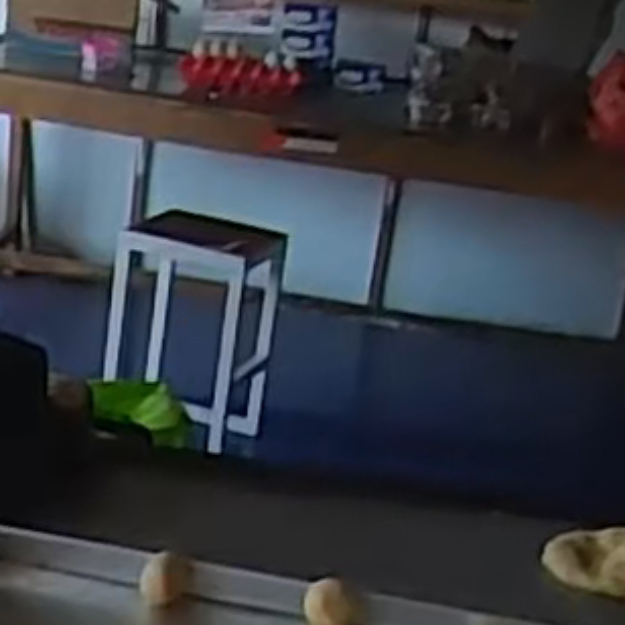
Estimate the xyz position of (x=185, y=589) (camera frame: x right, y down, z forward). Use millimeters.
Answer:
(-102, 223, 1089)

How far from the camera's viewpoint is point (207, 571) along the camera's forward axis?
109.5 cm

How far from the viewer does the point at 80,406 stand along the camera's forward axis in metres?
1.270

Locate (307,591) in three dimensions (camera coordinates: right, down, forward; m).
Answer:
(-0.004, 0.224, 1.091)

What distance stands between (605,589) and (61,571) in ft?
1.582

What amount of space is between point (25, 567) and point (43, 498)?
9.8cm

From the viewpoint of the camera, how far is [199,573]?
1094 mm

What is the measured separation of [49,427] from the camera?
1.216m

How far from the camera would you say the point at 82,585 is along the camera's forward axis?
1.099 metres

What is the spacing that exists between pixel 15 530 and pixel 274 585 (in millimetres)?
221

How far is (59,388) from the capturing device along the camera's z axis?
128.6 centimetres

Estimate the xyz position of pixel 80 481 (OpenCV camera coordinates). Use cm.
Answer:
(-21.2, 15.5, 122.9)

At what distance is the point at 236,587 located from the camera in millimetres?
1091

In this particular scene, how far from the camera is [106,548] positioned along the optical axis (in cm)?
109.9

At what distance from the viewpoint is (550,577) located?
1.256 m
